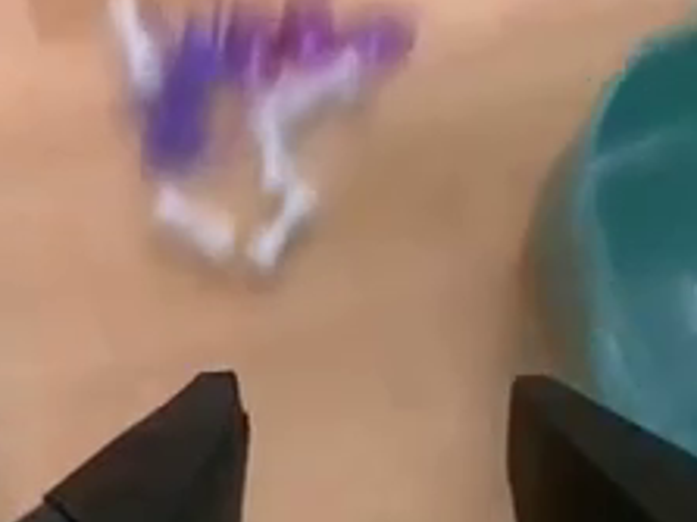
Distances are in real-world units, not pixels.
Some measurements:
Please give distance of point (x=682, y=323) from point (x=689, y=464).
8.5 in
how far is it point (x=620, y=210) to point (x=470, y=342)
2.2 in
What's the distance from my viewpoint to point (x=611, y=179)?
11.3 in
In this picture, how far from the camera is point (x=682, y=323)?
11.3 in
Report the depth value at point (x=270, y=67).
11.1 in
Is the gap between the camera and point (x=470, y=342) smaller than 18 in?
yep
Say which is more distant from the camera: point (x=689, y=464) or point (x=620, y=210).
point (x=620, y=210)
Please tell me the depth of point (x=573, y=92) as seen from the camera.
11.5 in
